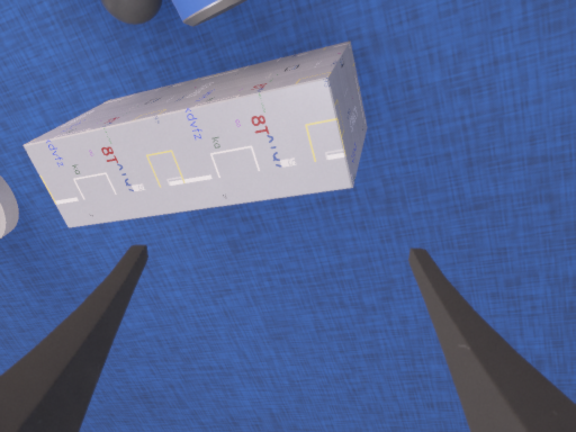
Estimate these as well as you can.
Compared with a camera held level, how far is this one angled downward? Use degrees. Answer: 57 deg
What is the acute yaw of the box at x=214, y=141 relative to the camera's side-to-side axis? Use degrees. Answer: 15 deg
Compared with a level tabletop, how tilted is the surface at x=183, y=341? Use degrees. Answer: 0 deg
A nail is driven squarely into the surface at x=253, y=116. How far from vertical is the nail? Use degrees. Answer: 0 deg
